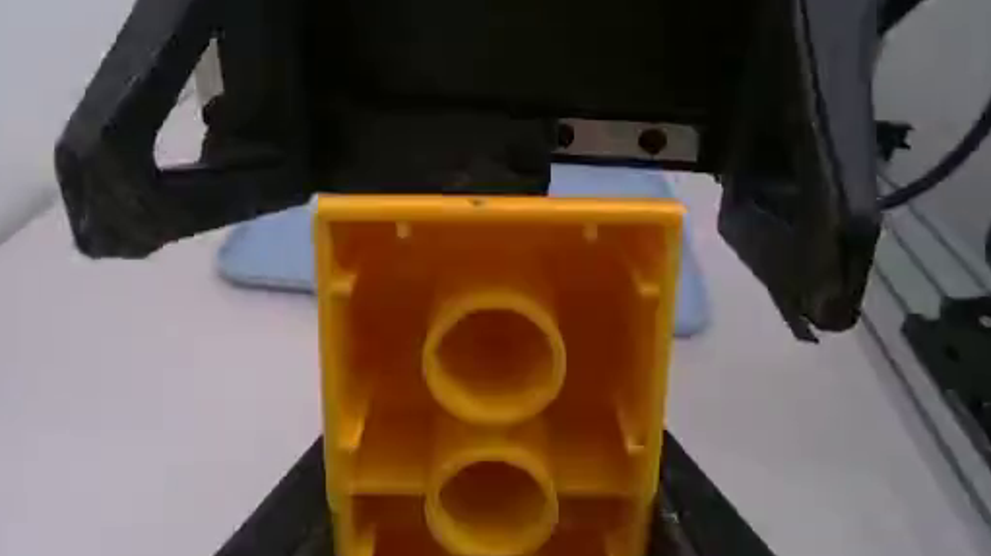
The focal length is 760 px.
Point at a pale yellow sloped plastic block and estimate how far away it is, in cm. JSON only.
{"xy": [497, 328], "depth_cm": 7.4}
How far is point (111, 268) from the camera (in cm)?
58.0
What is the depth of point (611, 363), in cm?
7.4
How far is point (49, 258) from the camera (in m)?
0.584
